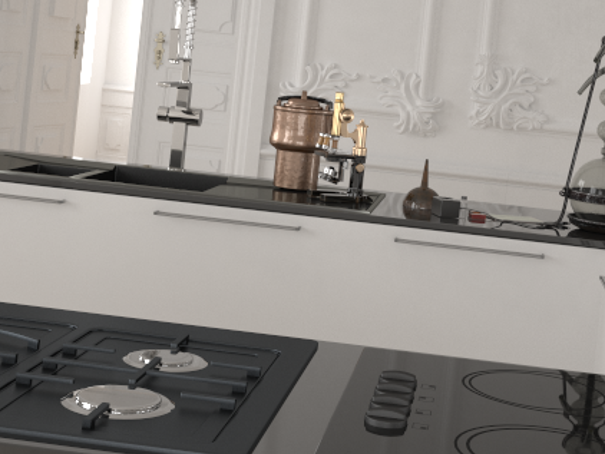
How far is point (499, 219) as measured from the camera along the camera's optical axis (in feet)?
10.8

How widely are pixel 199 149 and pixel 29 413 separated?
18.2ft

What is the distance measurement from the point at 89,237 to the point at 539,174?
3.19 meters

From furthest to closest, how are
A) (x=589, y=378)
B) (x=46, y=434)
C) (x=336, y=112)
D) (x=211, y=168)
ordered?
(x=211, y=168) > (x=336, y=112) > (x=589, y=378) > (x=46, y=434)

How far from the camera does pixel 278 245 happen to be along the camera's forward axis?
128 inches

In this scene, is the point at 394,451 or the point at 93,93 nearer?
the point at 394,451

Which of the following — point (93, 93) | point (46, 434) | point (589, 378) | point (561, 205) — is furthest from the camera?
point (93, 93)

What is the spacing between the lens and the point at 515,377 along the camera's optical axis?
5.31 feet

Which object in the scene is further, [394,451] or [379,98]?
[379,98]

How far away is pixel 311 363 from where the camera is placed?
1630 millimetres

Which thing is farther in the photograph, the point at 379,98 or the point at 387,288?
the point at 379,98

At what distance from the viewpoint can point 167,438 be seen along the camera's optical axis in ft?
4.16

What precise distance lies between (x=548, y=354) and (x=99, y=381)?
6.28ft

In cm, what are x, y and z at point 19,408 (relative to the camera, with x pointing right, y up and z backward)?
(-28, -18, -133)

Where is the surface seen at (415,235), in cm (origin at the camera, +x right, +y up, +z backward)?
(28, -2, -319)

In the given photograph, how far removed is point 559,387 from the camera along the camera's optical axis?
1590 mm

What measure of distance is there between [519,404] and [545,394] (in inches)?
2.8

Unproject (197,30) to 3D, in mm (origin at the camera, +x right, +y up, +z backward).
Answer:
(-564, 1048, -6748)

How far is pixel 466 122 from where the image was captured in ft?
19.8

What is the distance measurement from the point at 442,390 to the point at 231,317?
70.5 inches

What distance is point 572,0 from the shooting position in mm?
5888

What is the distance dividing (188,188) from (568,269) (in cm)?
120

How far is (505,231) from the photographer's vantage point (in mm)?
3153
